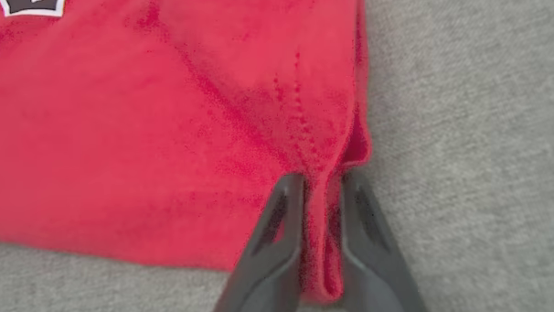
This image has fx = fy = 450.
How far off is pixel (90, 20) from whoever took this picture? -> 15.4 cm.
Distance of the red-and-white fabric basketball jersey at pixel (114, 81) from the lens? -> 14.2 cm.
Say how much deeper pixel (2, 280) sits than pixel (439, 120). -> 3.8 cm.
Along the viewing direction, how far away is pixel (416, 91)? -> 9.8 cm.
